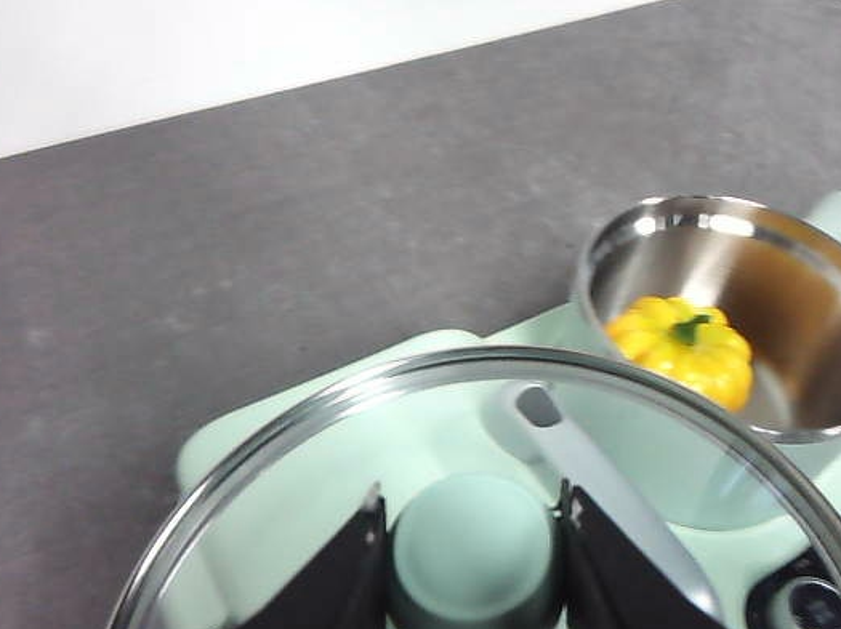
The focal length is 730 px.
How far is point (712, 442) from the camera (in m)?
0.180
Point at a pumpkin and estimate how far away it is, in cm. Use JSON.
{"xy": [684, 348], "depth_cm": 37.3}
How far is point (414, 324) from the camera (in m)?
0.505
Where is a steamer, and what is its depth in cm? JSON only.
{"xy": [817, 301], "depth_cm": 39.8}
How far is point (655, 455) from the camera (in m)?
0.336
